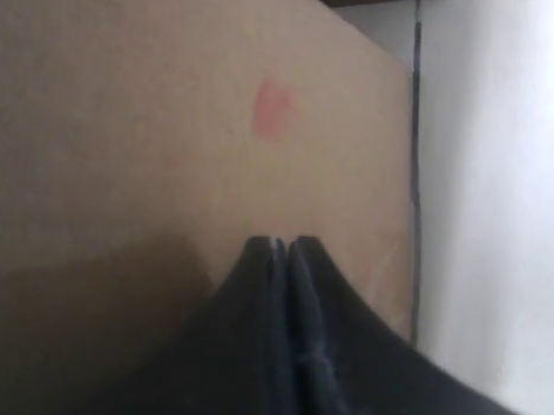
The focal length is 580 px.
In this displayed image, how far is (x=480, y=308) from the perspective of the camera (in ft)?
0.713

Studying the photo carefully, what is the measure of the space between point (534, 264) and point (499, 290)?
0.052 ft

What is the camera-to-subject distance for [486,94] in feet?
0.717

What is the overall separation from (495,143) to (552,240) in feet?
0.132

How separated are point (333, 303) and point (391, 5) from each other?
18.7 centimetres

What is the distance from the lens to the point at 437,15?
0.760ft

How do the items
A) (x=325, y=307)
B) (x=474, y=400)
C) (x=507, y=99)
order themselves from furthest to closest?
(x=507, y=99) → (x=325, y=307) → (x=474, y=400)

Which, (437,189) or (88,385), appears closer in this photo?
(88,385)

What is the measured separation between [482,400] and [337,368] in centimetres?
1.7

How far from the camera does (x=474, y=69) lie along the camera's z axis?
0.726ft

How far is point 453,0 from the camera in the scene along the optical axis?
0.228 m

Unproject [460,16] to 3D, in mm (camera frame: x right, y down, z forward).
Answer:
(74, -77, 226)

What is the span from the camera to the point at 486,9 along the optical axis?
8.66 inches

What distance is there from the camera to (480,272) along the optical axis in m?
0.218

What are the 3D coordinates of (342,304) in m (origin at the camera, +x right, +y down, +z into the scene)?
(0.010, 0.015, 0.090)

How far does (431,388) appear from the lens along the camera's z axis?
2.66 inches

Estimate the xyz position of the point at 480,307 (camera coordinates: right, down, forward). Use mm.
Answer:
(75, 37, 217)

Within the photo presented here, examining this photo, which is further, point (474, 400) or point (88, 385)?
point (88, 385)

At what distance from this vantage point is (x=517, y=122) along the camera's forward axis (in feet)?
0.694

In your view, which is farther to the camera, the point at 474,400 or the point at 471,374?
the point at 471,374

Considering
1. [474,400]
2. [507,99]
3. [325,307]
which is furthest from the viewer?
[507,99]
